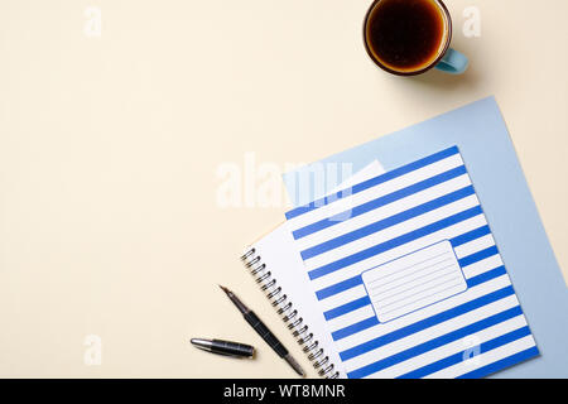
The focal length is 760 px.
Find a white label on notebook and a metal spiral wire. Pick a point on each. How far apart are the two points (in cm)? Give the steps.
White label on notebook: at (414, 280), depth ≈ 70.3 cm
Metal spiral wire: at (289, 314), depth ≈ 70.8 cm
Difference in the image plane ≈ 12.1 cm
Depth difference = 70.8 - 70.3 = 0.5 cm
Distance = √(difference in the image plane² + depth difference²) = √(12.1² + 0.5²) = 12.1 cm
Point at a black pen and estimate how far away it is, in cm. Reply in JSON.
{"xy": [264, 331], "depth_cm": 70.4}
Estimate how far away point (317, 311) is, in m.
0.709
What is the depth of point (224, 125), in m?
0.716
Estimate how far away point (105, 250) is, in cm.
72.4
